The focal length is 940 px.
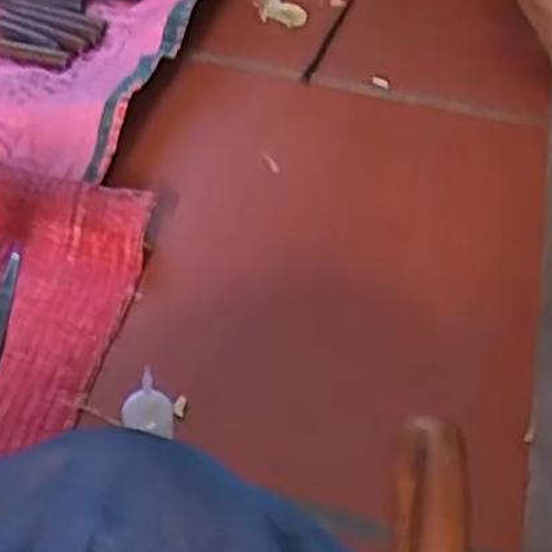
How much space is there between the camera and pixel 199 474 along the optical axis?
39.8 cm

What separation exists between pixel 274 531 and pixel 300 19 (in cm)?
80.0

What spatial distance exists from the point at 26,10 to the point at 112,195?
0.341 metres

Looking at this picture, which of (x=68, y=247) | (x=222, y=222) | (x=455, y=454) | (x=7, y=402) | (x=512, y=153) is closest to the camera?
(x=455, y=454)

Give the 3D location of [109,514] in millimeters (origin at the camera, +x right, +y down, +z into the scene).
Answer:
(-64, 92, 366)

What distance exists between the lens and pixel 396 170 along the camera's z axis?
975 mm

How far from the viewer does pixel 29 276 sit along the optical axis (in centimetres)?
78.5

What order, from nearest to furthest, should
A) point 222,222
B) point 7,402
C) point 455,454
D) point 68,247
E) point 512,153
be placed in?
point 455,454
point 7,402
point 68,247
point 222,222
point 512,153

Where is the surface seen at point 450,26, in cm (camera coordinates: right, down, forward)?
(19.9, -28.6, 107.3)

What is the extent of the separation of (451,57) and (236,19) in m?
0.246

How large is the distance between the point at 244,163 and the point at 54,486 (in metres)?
0.589

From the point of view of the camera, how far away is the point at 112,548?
0.358m

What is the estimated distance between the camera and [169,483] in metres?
0.383

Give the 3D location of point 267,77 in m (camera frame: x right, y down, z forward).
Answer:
(-0.009, -0.216, 1.013)

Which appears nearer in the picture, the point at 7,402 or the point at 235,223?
the point at 7,402

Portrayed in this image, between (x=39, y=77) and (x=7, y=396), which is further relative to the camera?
(x=39, y=77)

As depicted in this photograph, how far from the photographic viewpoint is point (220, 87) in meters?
0.982

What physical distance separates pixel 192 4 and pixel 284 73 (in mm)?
129

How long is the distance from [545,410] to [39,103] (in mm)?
546

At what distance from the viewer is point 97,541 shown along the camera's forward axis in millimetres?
359

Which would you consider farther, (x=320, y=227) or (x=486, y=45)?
(x=486, y=45)

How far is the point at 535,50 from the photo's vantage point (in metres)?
1.025

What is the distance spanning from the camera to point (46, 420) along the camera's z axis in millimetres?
691
